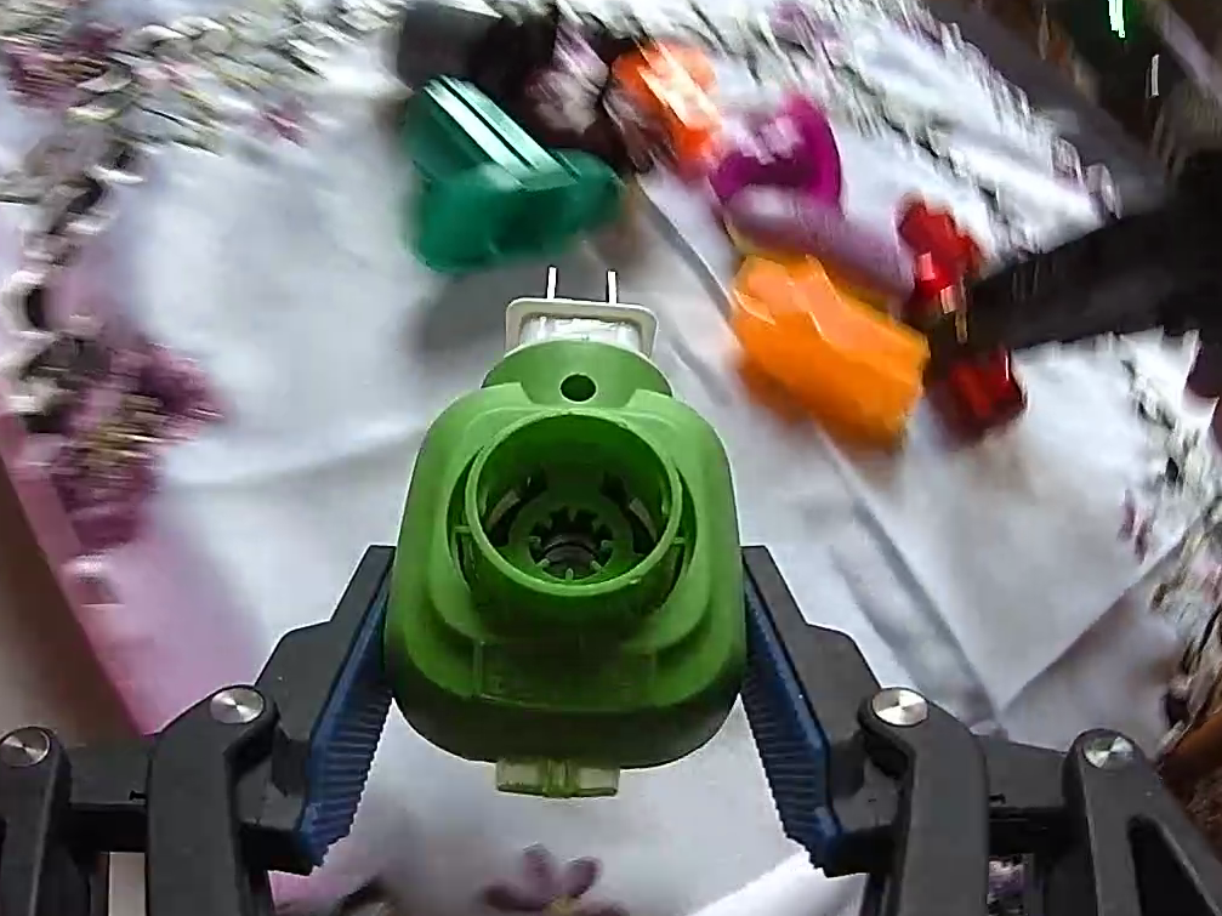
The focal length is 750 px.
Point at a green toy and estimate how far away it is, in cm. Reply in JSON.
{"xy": [496, 197], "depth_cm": 20.4}
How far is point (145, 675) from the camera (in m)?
0.129
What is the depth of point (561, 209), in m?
0.224
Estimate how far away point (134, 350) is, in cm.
17.6
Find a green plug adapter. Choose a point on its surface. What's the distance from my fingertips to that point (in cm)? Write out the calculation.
Where the fingertips would meet: pixel (562, 558), depth ≈ 13.1 cm
Green plug adapter: pixel (564, 614), depth ≈ 8.4 cm
Forward = object depth - fingertip depth = 8.4 - 13.1 = -4.7 cm
Right of the fingertips ≈ 0.0 cm
Down from the fingertips ≈ -0.6 cm
Straight-line distance = √(forward² + right² + down²) = √((-4.7)² + 0.0² + (-0.6)²) = 4.7 cm
